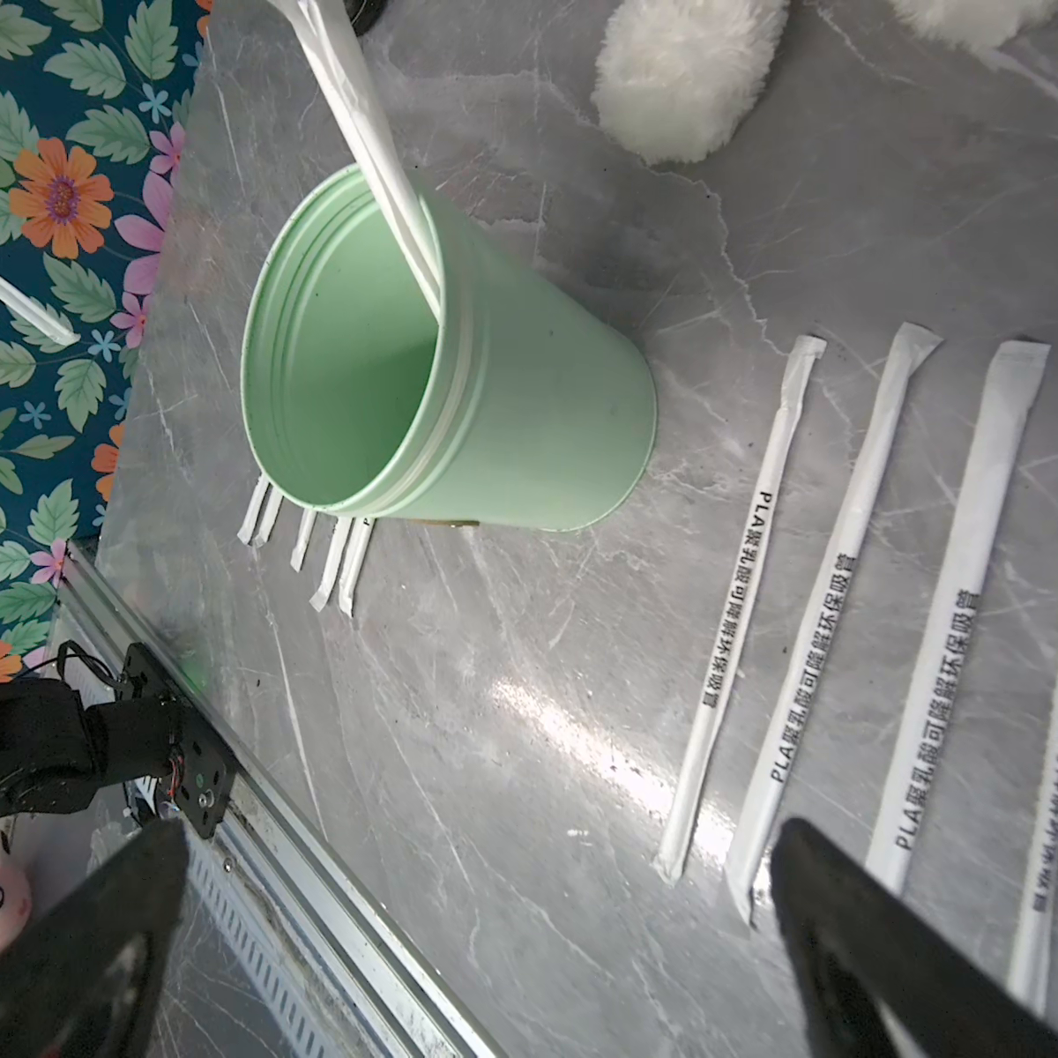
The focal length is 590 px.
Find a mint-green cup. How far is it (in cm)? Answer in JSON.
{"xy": [483, 413], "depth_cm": 18.4}
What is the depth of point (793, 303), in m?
0.25
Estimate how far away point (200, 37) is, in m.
0.64
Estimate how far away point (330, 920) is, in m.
0.40
